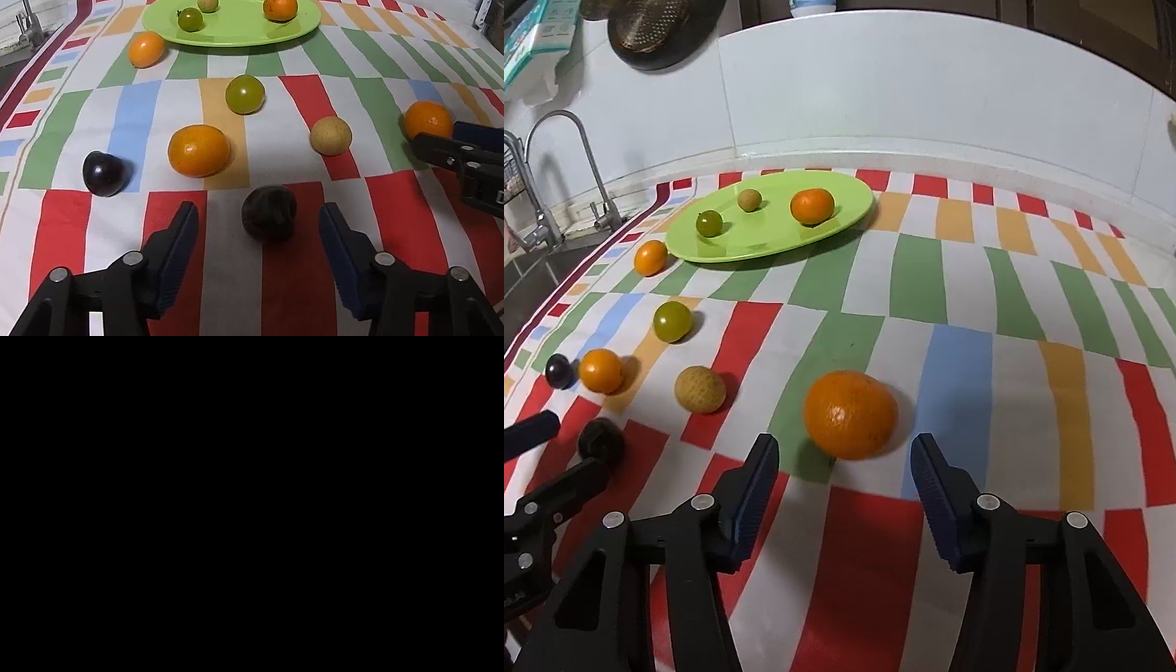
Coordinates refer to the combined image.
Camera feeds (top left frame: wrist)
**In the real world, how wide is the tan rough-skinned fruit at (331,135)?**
28 mm

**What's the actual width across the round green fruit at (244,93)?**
29 mm

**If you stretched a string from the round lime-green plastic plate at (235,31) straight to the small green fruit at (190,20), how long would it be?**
52 mm

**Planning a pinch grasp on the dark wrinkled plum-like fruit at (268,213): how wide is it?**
27 mm

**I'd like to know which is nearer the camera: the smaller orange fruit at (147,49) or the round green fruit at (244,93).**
the round green fruit

